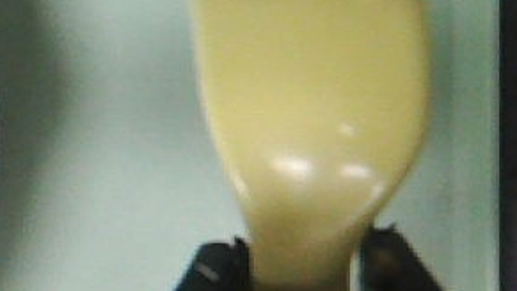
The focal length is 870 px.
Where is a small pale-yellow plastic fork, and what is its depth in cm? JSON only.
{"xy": [311, 55], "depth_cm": 10.8}
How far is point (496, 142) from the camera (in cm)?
21.5
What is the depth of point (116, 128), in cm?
22.1
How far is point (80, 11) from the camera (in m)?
0.22
